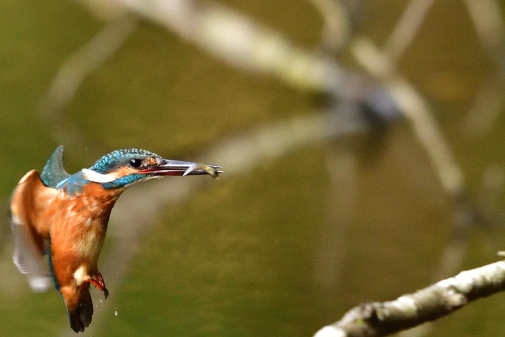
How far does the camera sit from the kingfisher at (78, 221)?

Looks like 597 mm.

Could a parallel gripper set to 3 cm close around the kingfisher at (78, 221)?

no

